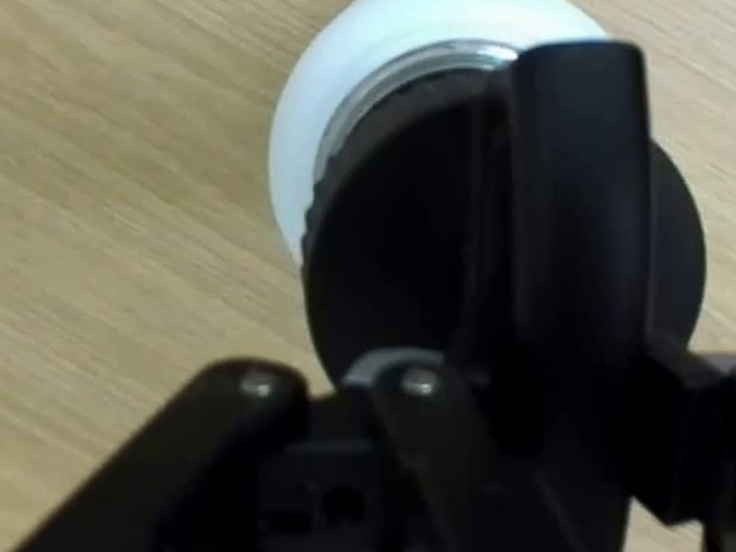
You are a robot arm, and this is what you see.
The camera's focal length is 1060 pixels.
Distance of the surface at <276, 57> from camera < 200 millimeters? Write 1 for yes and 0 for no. 0
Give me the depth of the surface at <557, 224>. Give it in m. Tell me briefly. In this image, the depth of the surface at <557, 224> is roughly 0.142 meters.
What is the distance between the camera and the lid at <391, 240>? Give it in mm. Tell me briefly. Looking through the camera, the lid at <391, 240> is about 183 millimeters away.
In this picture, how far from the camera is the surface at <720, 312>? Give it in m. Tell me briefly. The surface at <720, 312> lies at roughly 0.465 meters from the camera.
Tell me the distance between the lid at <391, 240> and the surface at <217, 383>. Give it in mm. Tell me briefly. As the crow flies, the lid at <391, 240> to the surface at <217, 383> is 65 millimeters.
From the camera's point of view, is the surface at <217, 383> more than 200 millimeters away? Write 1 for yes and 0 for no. 0
